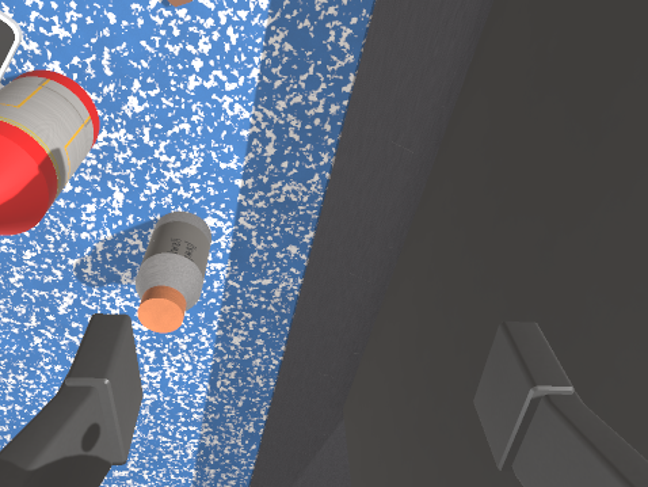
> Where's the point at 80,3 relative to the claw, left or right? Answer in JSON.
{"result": "left"}
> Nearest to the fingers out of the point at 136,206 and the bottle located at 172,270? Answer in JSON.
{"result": "bottle located at 172,270"}
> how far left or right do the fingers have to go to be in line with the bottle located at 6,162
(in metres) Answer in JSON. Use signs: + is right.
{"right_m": -0.147}
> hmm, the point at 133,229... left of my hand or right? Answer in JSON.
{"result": "left"}
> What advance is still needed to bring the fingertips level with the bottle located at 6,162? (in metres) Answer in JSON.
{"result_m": 0.177}
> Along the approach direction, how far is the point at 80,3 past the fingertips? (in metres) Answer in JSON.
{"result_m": 0.289}
